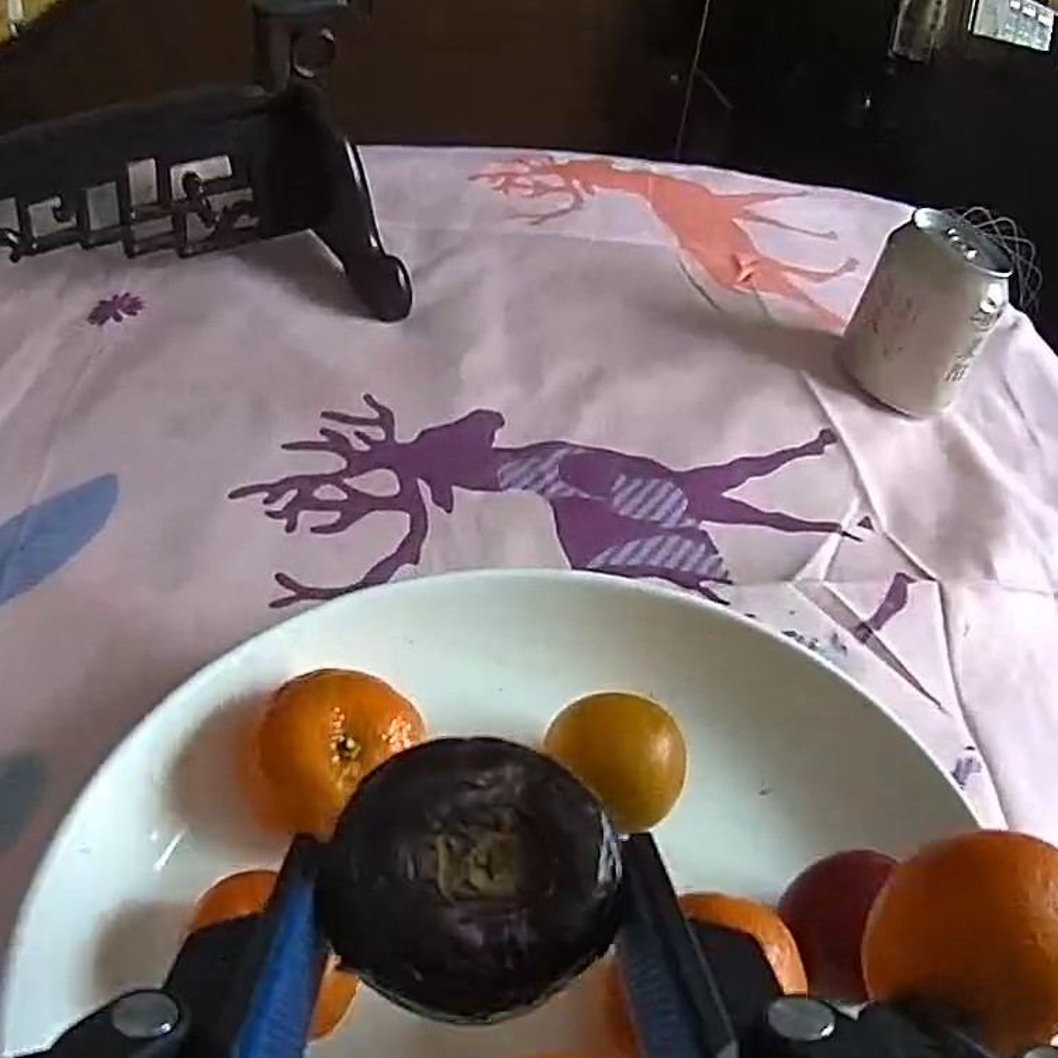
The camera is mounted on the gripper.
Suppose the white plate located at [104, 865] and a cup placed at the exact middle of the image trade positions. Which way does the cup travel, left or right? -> left
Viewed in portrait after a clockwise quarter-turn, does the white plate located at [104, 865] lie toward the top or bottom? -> top
